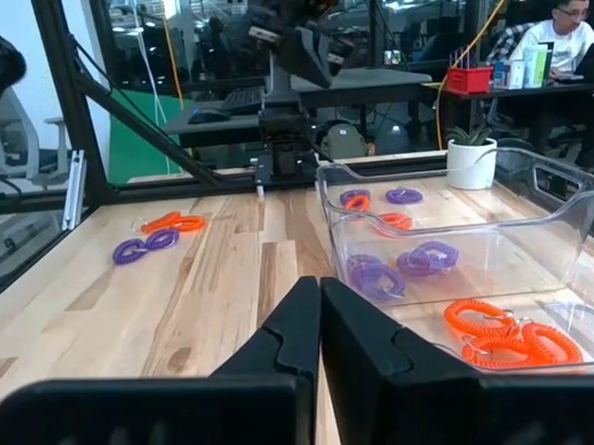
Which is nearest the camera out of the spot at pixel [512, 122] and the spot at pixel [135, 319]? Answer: the spot at pixel [135, 319]
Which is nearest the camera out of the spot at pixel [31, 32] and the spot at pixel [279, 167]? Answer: the spot at pixel [279, 167]
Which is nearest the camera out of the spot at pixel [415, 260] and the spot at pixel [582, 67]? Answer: the spot at pixel [415, 260]
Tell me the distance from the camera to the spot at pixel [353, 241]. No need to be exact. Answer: about 0.36 m
